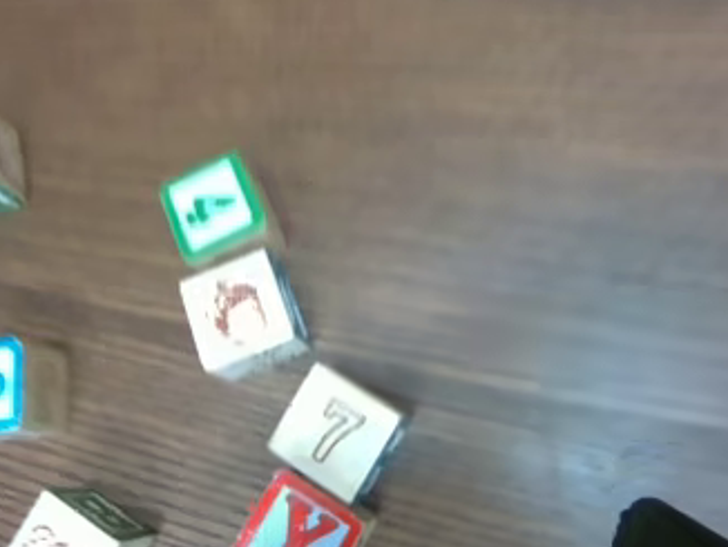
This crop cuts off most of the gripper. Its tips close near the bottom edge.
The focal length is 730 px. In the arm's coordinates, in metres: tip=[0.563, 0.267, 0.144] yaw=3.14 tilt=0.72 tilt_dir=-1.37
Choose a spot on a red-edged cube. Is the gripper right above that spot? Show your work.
Red-edged cube: pixel (304, 534)
Going straight down, the gripper lands at: (399, 498)
Error right in the image ≈ -0.025 m
Error up in the image ≈ -0.009 m
Image right, in the arm's axes = (cos(yaw), sin(yaw)) = (cos(3.14), sin(3.14)) = (-1.000, 0.002)
Image up, in the arm's axes = (-sin(yaw), cos(yaw)) = (-0.002, -1.000)
Move = error right × image right + error up × image up = -0.025 × (-1.000, 0.002) + (-0.009) × (-0.002, -1.000) = (0.025, 0.009) m
Target = tip + move = (0.563, 0.267) + (0.025, 0.009) = (0.588, 0.276) m
Length of the move = √(0.025² + 0.009²) = 0.027 m
Lined up (within 0.02 m)? 0.027 ≥ 0.02, so no
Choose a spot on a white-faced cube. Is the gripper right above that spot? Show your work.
White-faced cube: pixel (81, 545)
Going straight down, the gripper lands at: (399, 498)
Error right in the image ≈ -0.094 m
Error up in the image ≈ -0.014 m
Image right, in the arm's axes = (cos(yaw), sin(yaw)) = (cos(3.14), sin(3.14)) = (-1.000, 0.002)
Image up, in the arm's axes = (-sin(yaw), cos(yaw)) = (-0.002, -1.000)
Move = error right × image right + error up × image up = -0.094 × (-1.000, 0.002) + (-0.014) × (-0.002, -1.000) = (0.094, 0.014) m
Target = tip + move = (0.563, 0.267) + (0.094, 0.014) = (0.657, 0.281) m
Length of the move = √(0.094² + 0.014²) = 0.095 m
Lined up (within 0.02 m)? 0.095 ≥ 0.02, so no
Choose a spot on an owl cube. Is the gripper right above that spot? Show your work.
Owl cube: pixel (1, 396)
Going straight down, the gripper lands at: (399, 498)
Error right in the image ≈ -0.127 m
Error up in the image ≈ 0.031 m
Image right, in the arm's axes = (cos(yaw), sin(yaw)) = (cos(3.14), sin(3.14)) = (-1.000, 0.002)
Image up, in the arm's axes = (-sin(yaw), cos(yaw)) = (-0.002, -1.000)
Move = error right × image right + error up × image up = -0.127 × (-1.000, 0.002) + 0.031 × (-0.002, -1.000) = (0.127, -0.031) m
Target = tip + move = (0.563, 0.267) + (0.127, -0.031) = (0.690, 0.236) m
Length of the move = √(0.127² + (-0.031)²) = 0.131 m
Lined up (within 0.02 m)? 0.131 ≥ 0.02, so no
